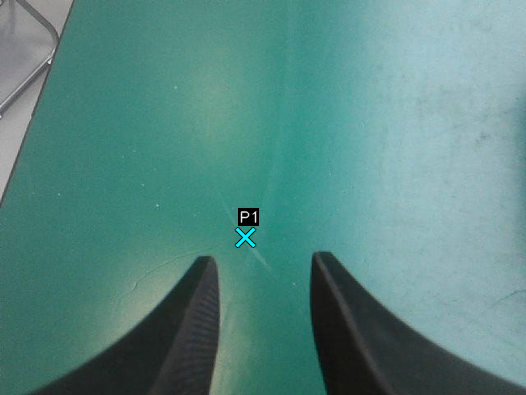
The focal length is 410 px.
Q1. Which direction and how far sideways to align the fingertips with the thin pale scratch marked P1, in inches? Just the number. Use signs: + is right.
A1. -0.4

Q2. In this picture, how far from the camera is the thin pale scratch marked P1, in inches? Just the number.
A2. 10.2

